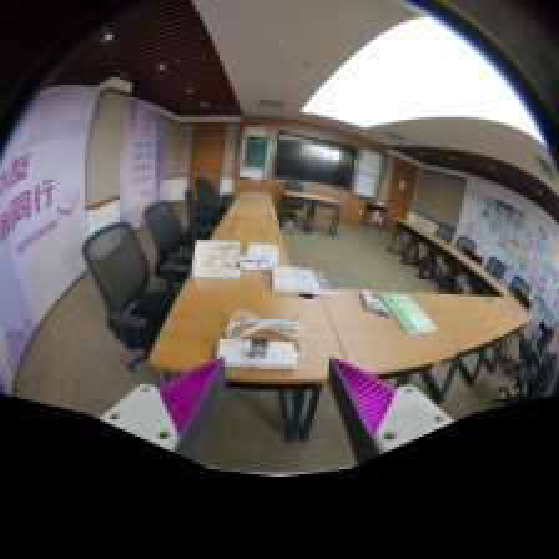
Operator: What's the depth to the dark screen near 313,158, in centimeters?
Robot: 524 centimeters.
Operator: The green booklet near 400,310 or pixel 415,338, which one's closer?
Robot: Pixel 415,338.
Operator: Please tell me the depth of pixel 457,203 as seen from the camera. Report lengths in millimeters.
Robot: 4198 millimeters.
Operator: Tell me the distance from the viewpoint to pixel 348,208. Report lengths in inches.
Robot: 237 inches.
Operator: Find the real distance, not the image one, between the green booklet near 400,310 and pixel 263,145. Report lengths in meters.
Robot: 5.59 meters.
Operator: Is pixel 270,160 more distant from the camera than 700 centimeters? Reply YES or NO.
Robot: NO.
